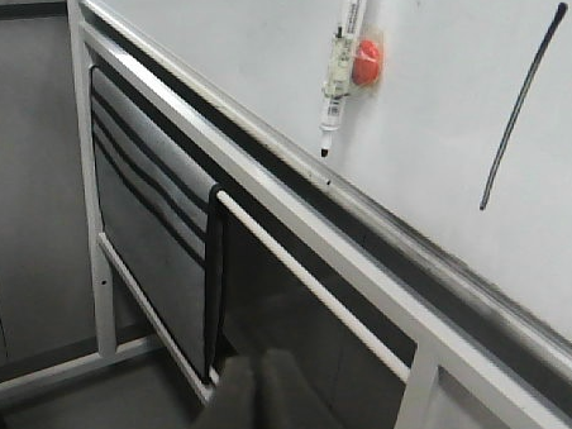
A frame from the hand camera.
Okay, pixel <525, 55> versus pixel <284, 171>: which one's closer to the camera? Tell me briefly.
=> From the camera's viewpoint, the closer of pixel <525, 55> and pixel <284, 171> is pixel <525, 55>.
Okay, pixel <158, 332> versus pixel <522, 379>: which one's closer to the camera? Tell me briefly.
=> From the camera's viewpoint, the closer of pixel <158, 332> and pixel <522, 379> is pixel <522, 379>.
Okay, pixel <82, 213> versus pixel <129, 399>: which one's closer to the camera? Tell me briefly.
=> From the camera's viewpoint, the closer of pixel <82, 213> and pixel <129, 399> is pixel <82, 213>.
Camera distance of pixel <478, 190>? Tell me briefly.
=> The depth of pixel <478, 190> is 34.7 centimeters.
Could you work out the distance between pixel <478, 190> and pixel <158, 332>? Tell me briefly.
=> The direct distance between pixel <478, 190> and pixel <158, 332> works out to 68.8 centimeters.
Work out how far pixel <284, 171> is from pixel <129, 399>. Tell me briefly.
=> Pixel <284, 171> and pixel <129, 399> sit about 101.9 centimeters from each other.
